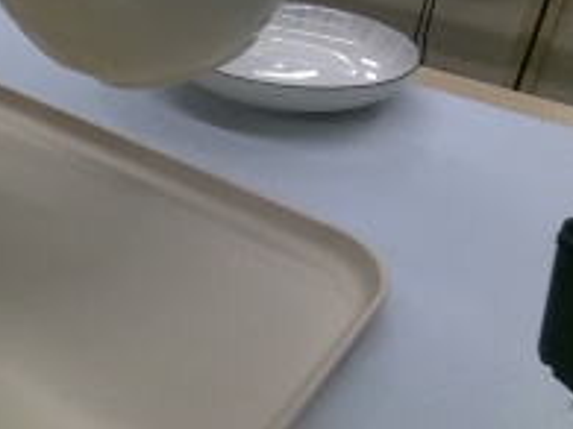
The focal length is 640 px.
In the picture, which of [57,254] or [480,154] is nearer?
[57,254]

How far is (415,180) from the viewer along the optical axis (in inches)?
13.91

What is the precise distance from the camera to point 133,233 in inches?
10.81

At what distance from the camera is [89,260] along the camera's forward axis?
0.26 meters

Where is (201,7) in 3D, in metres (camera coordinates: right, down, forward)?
(-0.026, -0.063, 0.192)

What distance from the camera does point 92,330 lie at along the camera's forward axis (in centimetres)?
22.4

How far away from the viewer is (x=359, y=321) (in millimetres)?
235

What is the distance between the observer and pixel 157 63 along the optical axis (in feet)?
0.67

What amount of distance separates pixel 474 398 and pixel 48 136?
241 mm

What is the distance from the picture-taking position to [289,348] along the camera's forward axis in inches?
9.19

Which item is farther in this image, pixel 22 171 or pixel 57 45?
pixel 22 171

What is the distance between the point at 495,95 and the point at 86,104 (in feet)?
1.11

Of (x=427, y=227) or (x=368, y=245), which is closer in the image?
(x=368, y=245)

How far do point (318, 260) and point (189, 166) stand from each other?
0.08 m

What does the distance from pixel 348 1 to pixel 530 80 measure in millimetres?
445

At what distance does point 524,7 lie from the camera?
144.9cm

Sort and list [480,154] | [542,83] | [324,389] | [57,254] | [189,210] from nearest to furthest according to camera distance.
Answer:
[324,389] < [57,254] < [189,210] < [480,154] < [542,83]

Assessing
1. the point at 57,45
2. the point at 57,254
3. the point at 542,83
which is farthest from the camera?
the point at 542,83

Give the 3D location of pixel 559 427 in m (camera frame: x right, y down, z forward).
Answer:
(0.087, 0.069, 0.228)

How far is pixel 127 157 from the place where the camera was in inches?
12.60

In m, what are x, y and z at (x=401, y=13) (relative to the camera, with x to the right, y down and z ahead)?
(0.257, -0.465, 1.524)

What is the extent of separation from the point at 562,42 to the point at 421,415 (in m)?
1.41

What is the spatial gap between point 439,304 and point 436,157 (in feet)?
0.43
